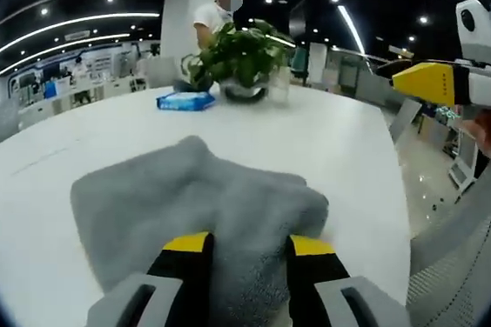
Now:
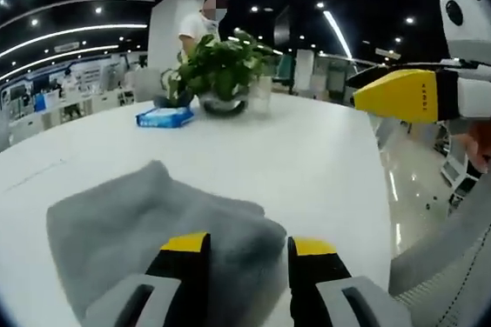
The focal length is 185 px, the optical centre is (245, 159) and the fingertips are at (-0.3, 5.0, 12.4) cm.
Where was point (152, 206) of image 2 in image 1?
[194, 179]
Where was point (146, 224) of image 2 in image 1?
[188, 198]
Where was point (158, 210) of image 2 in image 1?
[200, 182]
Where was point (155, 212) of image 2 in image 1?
[197, 185]
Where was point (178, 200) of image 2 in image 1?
[220, 174]
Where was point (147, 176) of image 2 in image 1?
[187, 149]
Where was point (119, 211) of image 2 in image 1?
[156, 185]
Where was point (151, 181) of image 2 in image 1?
[192, 153]
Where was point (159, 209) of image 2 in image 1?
[202, 182]
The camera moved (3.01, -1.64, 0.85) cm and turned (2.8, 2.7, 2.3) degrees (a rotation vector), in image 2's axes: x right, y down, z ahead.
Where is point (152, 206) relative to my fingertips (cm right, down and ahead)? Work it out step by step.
Match in image 1: (194, 179)
Lens distortion: too large to triangulate
Estimated depth ≈ 14.7 cm
Right of the camera ≈ -8.4 cm
Down from the camera ≈ 4.3 cm
Offset = (right, down, depth) - fingertips = (-8.4, 4.3, 14.7) - (-0.3, 5.0, 12.4) = (-8.1, -0.7, 2.3) cm
Would closing now pinch that exact spot? no
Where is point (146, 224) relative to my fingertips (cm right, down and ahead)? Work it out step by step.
Match in image 1: (188, 198)
Lens distortion: too large to triangulate
Estimated depth ≈ 13.3 cm
Right of the camera ≈ -8.4 cm
Down from the camera ≈ 5.6 cm
Offset = (right, down, depth) - fingertips = (-8.4, 5.6, 13.3) - (-0.3, 5.0, 12.4) = (-8.1, 0.6, 0.9) cm
Would closing now pinch that exact spot? no
